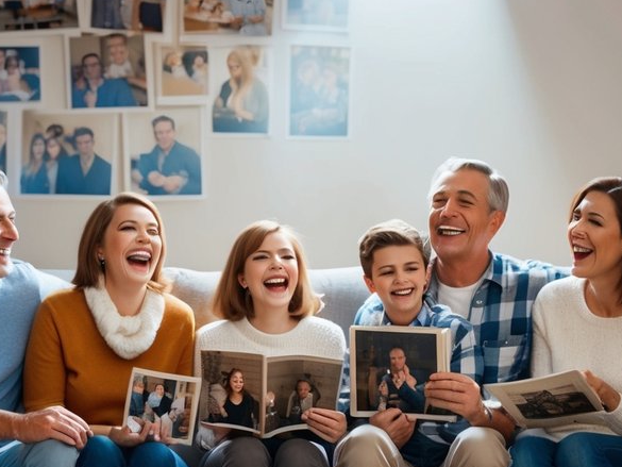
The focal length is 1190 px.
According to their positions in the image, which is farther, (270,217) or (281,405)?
(270,217)

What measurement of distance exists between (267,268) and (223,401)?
343 millimetres

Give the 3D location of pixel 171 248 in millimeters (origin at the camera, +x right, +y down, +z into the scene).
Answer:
(-438, 47, 3728)

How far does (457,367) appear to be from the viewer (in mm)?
2915

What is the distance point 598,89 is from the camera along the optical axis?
3818 mm

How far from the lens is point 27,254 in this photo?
3.70 metres

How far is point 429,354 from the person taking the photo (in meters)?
2.76

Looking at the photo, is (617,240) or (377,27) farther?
(377,27)

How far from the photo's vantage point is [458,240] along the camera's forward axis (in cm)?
304

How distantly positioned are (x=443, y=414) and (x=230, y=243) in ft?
3.87

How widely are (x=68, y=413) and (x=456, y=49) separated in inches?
71.8

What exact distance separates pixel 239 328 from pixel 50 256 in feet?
3.37

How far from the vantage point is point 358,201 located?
3770 millimetres

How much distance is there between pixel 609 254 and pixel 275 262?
0.80m

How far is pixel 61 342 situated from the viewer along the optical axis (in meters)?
2.88

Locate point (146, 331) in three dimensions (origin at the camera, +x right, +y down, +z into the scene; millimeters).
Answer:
(-398, 236, 2858)

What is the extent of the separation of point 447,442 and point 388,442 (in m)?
0.24

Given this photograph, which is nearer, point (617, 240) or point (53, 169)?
point (617, 240)

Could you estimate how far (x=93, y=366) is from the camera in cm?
287

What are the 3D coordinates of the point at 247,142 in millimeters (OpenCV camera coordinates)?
(-200, -285, 3735)

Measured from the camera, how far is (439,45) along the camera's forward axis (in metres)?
3.79
